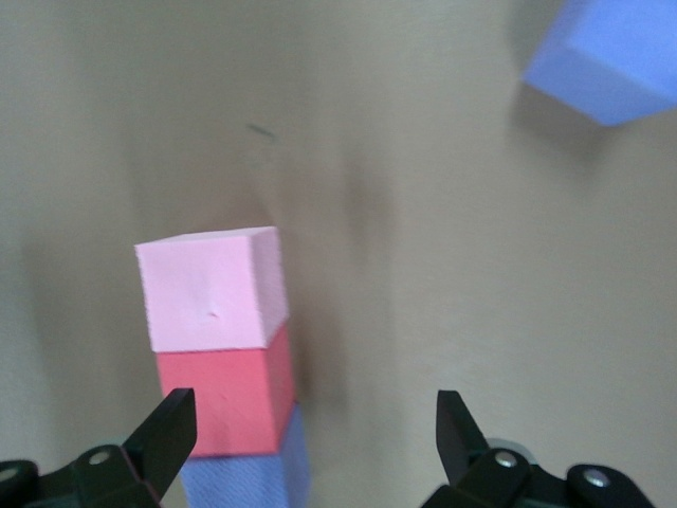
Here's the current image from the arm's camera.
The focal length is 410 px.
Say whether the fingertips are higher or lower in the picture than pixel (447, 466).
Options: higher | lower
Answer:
higher
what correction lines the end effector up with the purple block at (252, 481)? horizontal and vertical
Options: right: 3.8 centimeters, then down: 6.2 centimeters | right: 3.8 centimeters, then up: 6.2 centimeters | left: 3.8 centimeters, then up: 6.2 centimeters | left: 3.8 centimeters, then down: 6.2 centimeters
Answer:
left: 3.8 centimeters, then down: 6.2 centimeters
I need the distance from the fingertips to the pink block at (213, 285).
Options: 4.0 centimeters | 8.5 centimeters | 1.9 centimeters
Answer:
8.5 centimeters
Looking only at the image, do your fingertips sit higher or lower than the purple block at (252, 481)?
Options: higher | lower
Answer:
higher
